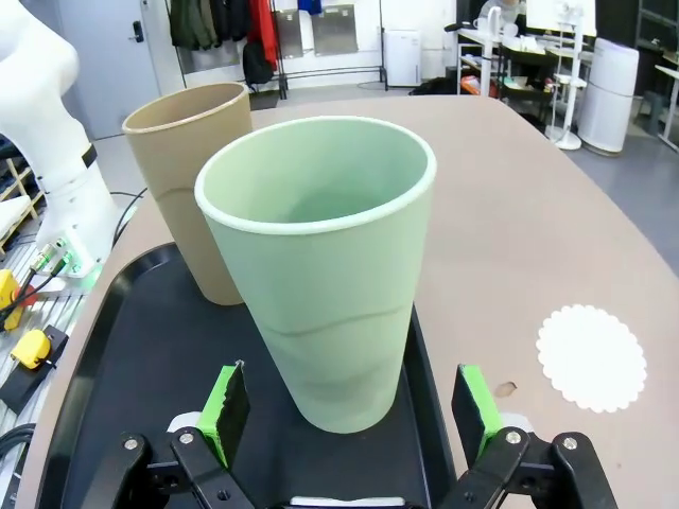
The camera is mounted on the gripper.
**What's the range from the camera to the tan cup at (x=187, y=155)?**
201 mm

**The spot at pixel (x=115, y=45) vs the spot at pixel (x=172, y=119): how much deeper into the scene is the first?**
2244 mm

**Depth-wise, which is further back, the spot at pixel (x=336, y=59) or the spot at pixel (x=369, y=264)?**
The spot at pixel (x=336, y=59)

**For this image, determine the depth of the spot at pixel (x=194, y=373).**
244 mm

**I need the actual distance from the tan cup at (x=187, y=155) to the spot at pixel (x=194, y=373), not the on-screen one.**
142 mm

